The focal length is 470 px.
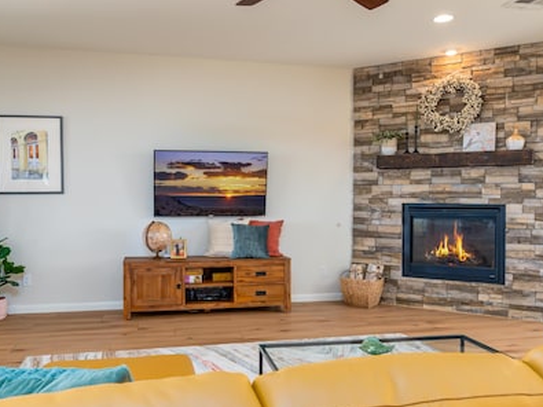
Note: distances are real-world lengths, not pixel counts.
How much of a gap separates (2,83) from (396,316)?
460 cm

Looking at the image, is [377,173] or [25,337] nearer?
[25,337]

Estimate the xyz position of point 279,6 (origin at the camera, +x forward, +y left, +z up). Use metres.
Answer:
(3.79, -0.06, 1.56)

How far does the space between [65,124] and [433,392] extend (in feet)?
15.6

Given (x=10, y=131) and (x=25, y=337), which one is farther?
(x=10, y=131)

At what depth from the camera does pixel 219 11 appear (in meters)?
3.84

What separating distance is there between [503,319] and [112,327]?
3.80 metres

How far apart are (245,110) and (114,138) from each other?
4.77 feet

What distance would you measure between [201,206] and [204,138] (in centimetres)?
76

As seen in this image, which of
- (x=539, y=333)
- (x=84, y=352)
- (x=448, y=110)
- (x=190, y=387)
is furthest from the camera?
(x=448, y=110)

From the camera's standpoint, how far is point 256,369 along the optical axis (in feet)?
10.6

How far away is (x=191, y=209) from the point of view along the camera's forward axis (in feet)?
16.6

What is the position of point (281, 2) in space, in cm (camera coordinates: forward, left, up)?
(371, -7, 156)

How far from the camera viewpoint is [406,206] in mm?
5362

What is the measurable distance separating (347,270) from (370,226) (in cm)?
59

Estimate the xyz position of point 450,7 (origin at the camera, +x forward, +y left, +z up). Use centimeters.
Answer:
(388, -142, 156)

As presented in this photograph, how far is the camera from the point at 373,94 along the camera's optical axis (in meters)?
5.49

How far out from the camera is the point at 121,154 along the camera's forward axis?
4954 millimetres

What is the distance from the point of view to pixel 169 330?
4162 mm

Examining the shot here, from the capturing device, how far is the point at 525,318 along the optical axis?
4833 millimetres

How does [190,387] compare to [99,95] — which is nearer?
[190,387]

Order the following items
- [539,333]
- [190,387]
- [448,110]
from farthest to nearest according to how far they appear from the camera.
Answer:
[448,110] → [539,333] → [190,387]

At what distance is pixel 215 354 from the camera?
11.6 feet
